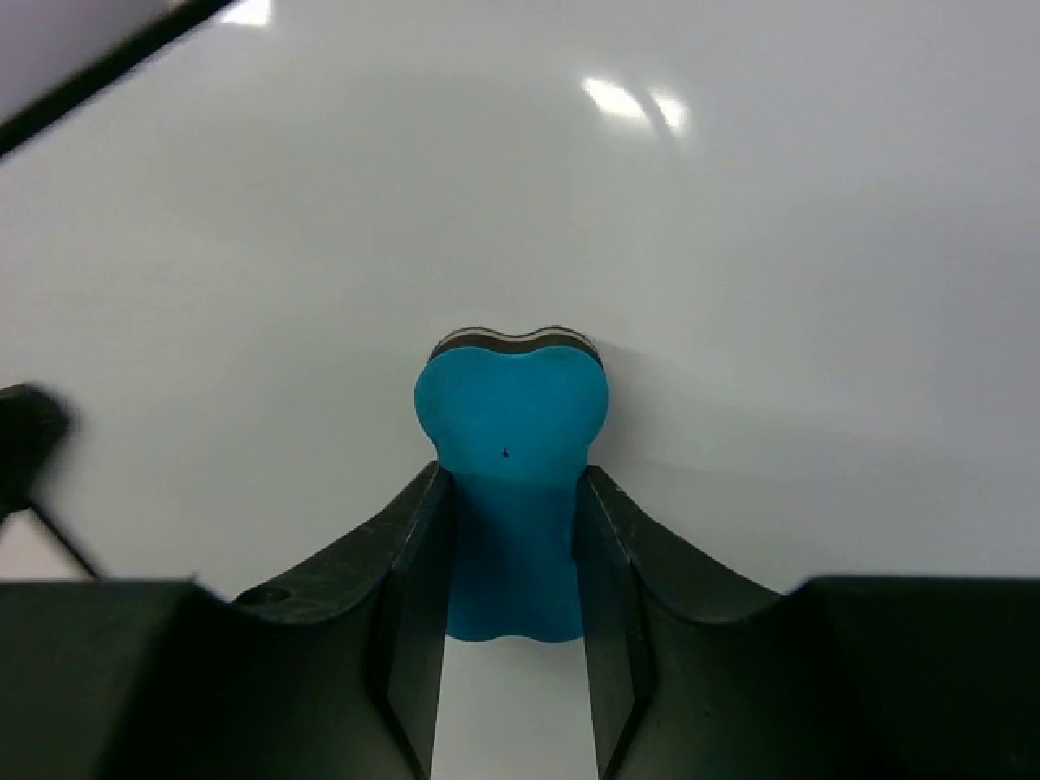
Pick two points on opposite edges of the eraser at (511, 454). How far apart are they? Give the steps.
Physical size: about 6.8 cm
Opposite edges: (511, 337), (511, 634)
Size in the image = 634 - 337 = 297 px
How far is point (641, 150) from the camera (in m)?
0.14
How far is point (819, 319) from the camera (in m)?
0.14
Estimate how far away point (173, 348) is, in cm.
16.1
